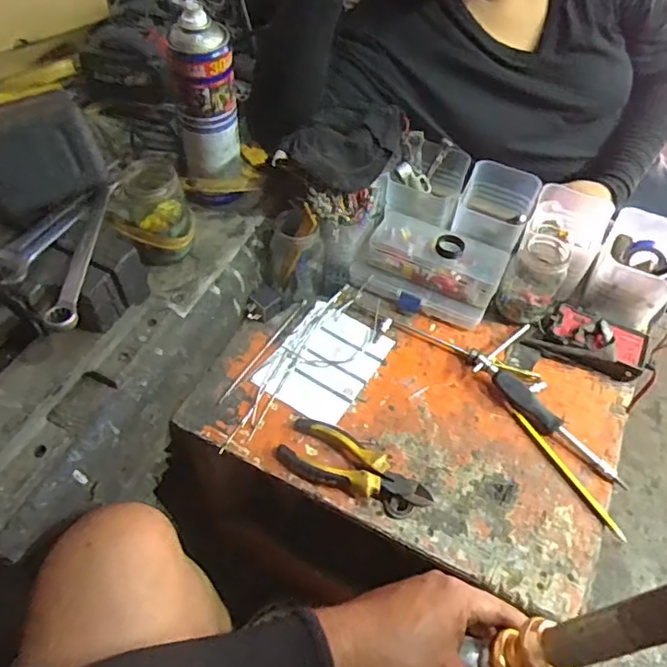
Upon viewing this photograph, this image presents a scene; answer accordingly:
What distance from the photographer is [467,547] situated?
551 mm

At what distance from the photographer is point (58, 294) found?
48.9cm

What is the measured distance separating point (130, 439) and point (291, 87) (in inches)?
18.09

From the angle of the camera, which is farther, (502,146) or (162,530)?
(502,146)

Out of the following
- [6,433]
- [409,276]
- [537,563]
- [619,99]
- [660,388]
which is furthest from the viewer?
[660,388]

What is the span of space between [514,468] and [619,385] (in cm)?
17.2

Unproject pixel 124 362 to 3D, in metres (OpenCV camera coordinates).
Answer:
(-0.201, 0.028, 0.541)

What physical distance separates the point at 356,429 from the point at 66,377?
0.293 meters

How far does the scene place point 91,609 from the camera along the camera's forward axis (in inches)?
17.11

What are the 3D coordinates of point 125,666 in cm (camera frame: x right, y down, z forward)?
(-14.6, 23.3, 40.1)

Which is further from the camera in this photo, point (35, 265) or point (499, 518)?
point (499, 518)

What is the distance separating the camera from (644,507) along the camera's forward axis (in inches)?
42.74

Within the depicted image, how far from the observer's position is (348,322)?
694 mm

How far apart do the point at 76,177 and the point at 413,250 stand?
1.283 feet

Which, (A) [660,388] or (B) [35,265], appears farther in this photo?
(A) [660,388]

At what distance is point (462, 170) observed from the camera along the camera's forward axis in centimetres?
76.0

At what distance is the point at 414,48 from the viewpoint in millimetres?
747

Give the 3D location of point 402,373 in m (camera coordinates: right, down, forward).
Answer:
(0.079, 0.046, 0.657)

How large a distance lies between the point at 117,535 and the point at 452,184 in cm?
58.7

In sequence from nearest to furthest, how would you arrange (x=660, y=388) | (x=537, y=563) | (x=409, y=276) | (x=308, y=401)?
(x=537, y=563)
(x=308, y=401)
(x=409, y=276)
(x=660, y=388)

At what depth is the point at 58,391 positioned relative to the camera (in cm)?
50.5

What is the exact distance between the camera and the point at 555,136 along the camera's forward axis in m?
0.844

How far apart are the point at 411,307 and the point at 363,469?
8.70 inches
